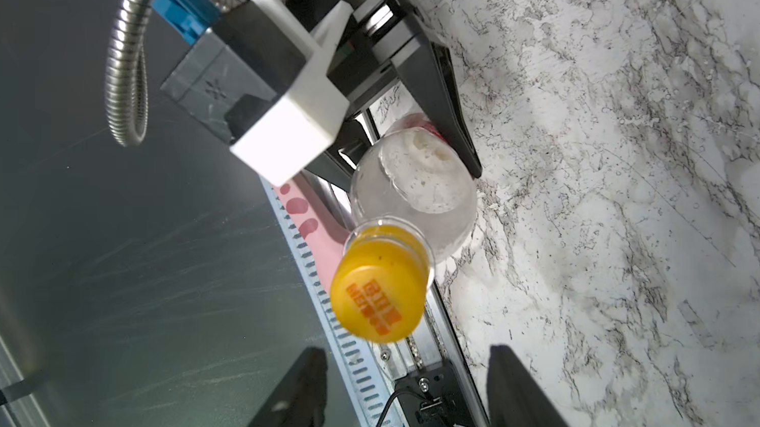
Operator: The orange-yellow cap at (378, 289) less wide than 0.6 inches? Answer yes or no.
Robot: No.
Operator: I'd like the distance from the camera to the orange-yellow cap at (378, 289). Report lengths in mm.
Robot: 95 millimetres.
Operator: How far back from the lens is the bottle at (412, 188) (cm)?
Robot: 15 centimetres.
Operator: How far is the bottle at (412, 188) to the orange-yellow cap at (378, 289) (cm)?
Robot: 6 centimetres.
